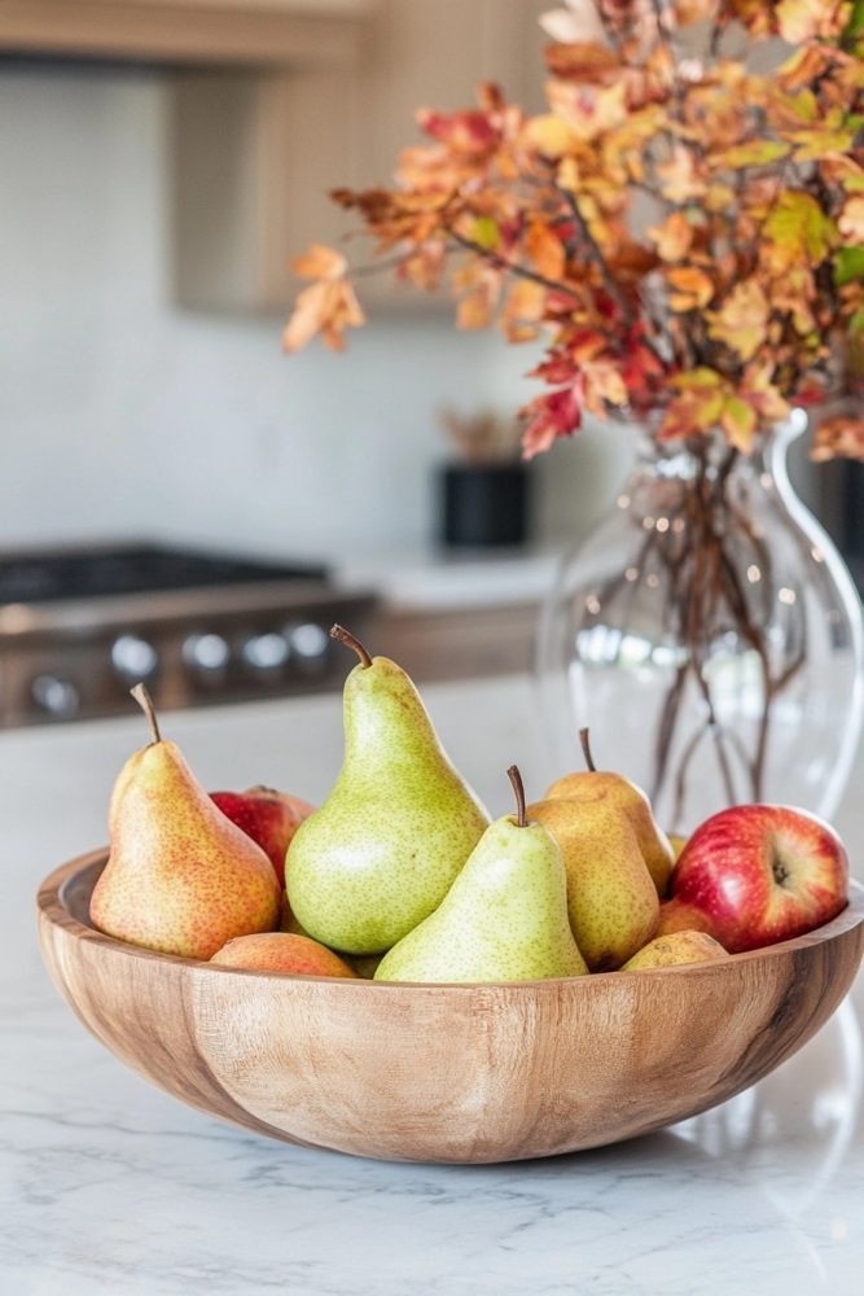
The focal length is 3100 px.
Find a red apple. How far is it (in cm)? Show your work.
Position in the image: (758, 878)
Edges: (663, 905), (845, 856)
Apparent span = √((845 − 663)² + (905 − 856)²) = 188 px
Real span ≈ 7.5 cm
Depth = focal length × real span / apparent span = 3100 × 7.5 / 188 = 123.7 cm
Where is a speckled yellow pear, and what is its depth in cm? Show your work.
Position in the image: (381, 821)
Edges: (360, 953), (402, 670)
Apparent span = √((402 − 360)² + (953 − 670)²) = 286 px
Real span ≈ 11.1 cm
Depth = focal length × real span / apparent span = 3100 × 11.1 / 286 = 120.3 cm
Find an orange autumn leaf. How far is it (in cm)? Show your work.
Position in the image: (741, 319)
Edges: (733, 350), (753, 279)
Apparent span = √((753 − 733)² + (350 − 279)²) = 74 px
Real span ≈ 3.5 cm
Depth = focal length × real span / apparent span = 3100 × 3.5 / 74 = 146.6 cm
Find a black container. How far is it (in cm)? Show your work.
Position in the image: (483, 504)
Edges: (441, 515), (527, 495)
Apparent span = √((527 − 441)² + (515 − 495)²) = 88 px
Real span ≈ 11.0 cm
Depth = focal length × real span / apparent span = 3100 × 11.0 / 88 = 387.5 cm
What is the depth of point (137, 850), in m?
1.219
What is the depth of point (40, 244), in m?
3.594
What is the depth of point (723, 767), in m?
1.590
